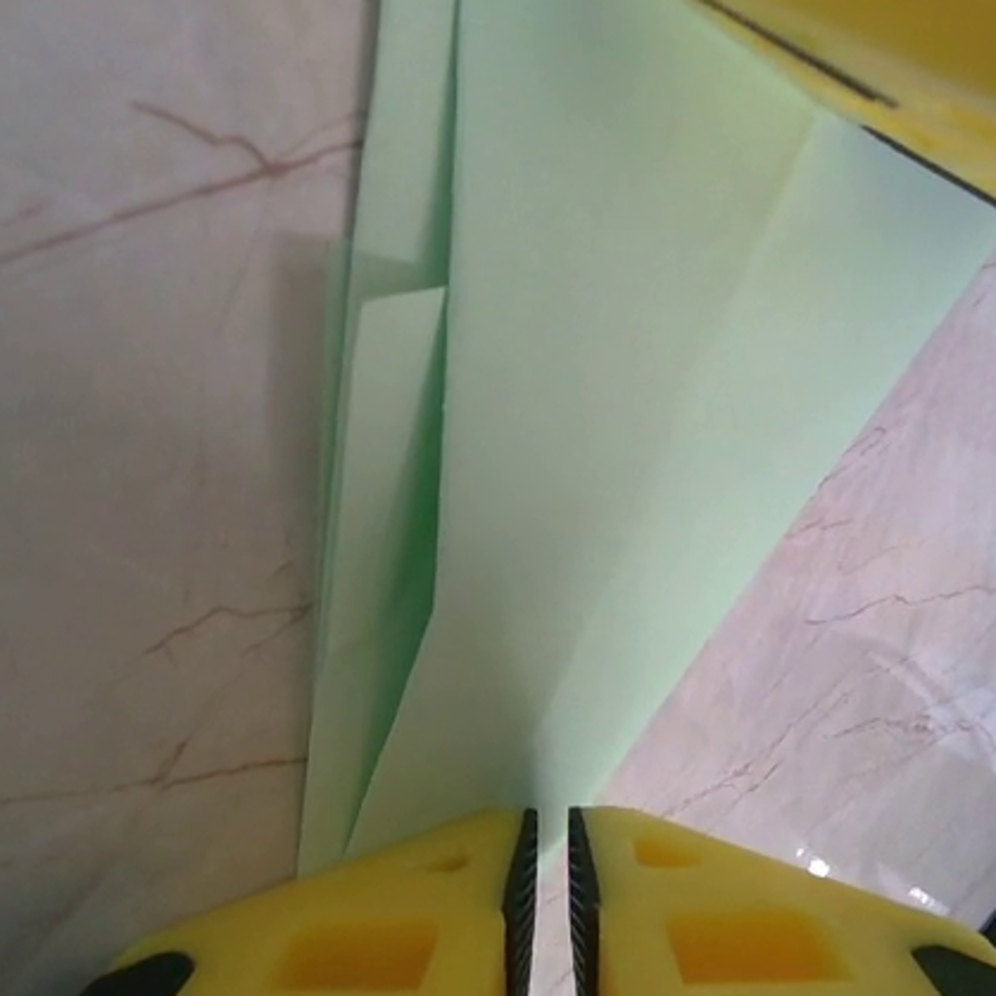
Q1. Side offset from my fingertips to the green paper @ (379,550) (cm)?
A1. left: 1.2

